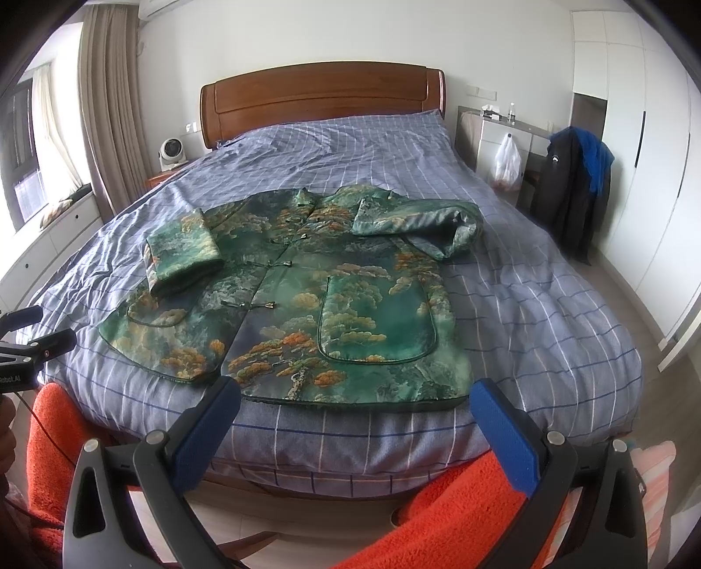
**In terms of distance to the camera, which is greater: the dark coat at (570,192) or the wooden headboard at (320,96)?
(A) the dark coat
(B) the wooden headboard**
B

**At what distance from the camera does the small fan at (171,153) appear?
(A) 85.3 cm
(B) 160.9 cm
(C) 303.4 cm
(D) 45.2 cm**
B

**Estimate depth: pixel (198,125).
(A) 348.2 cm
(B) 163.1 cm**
B

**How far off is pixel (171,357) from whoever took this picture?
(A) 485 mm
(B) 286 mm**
B

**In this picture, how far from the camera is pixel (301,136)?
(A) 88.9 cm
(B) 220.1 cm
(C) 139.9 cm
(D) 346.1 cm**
C

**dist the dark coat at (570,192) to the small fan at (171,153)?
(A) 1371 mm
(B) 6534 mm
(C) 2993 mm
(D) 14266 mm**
C

